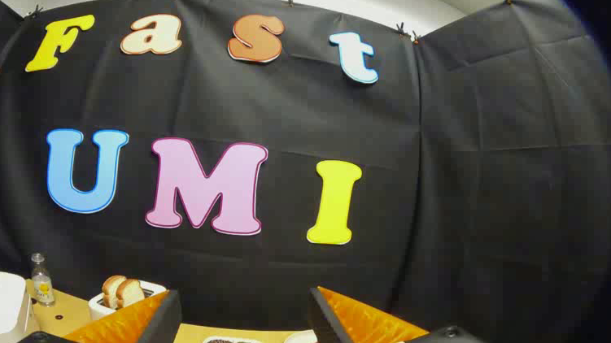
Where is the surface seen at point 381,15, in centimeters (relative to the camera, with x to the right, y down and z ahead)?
(46.1, -90.8, 109.3)

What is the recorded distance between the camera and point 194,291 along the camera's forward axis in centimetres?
68.7

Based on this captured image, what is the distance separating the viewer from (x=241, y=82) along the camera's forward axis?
0.805 m

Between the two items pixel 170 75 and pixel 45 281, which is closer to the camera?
pixel 45 281

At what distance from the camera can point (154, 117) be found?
0.704 m

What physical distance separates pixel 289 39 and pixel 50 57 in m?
0.910

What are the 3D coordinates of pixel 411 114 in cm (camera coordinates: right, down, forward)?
(46.1, -26.9, 102.4)

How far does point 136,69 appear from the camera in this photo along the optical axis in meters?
0.686

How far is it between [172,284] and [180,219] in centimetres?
24.8

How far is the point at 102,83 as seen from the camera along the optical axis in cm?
62.7

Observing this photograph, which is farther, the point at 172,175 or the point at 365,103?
the point at 365,103

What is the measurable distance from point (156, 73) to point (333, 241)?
34.82 inches

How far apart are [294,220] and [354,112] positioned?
1.593 ft

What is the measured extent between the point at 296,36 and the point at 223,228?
0.845 m

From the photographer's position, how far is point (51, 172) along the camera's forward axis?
1.731 feet

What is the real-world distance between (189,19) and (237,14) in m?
0.193

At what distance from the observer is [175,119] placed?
0.725m

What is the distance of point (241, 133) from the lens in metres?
0.788

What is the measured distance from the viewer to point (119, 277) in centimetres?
41.2

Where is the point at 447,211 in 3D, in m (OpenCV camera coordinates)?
(0.540, 0.159, 0.856)

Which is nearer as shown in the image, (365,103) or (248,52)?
(248,52)
